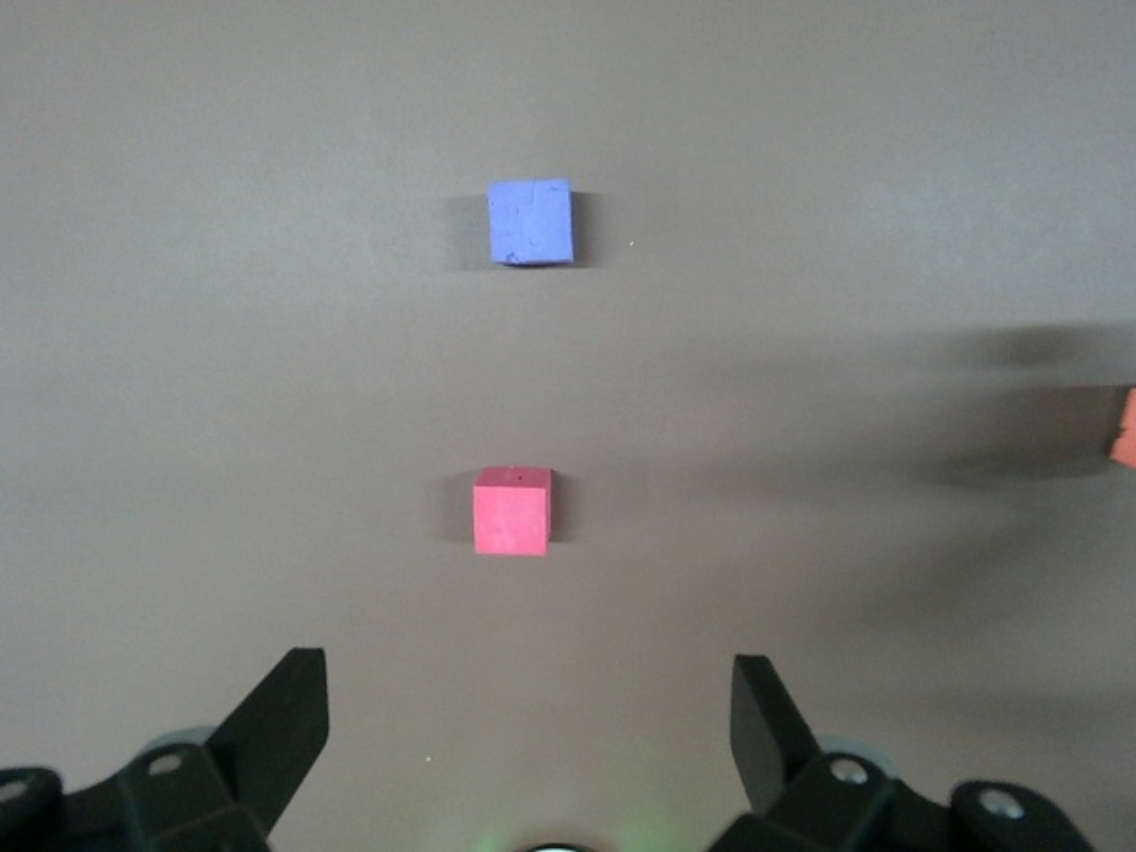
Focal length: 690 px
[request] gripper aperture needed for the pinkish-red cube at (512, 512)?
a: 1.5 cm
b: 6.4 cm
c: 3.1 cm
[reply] b
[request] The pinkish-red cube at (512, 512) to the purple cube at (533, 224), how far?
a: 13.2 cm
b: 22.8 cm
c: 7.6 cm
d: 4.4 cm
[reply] b
